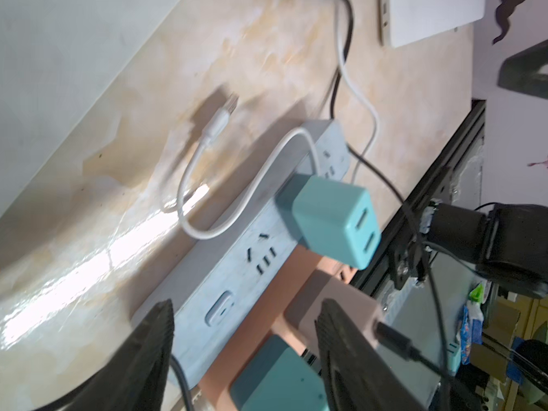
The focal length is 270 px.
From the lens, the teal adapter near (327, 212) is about 140 millimetres away.
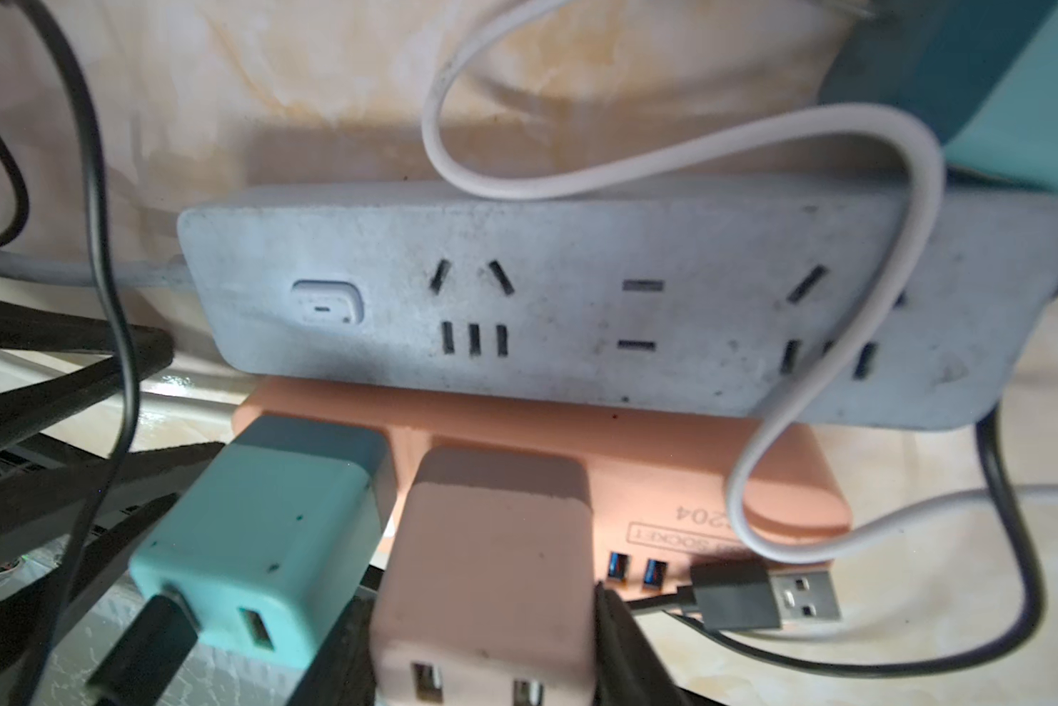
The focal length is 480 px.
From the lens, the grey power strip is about 98 millimetres away.
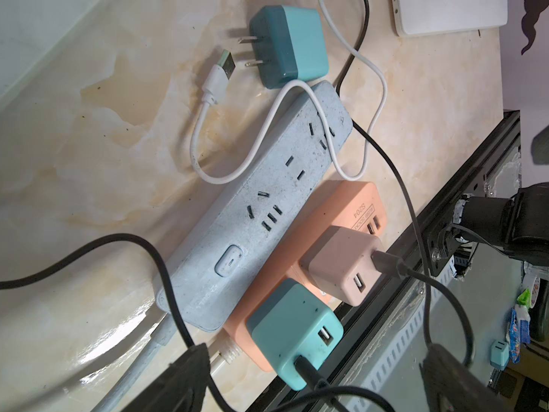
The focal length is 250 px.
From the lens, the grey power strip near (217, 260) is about 147 millimetres away.
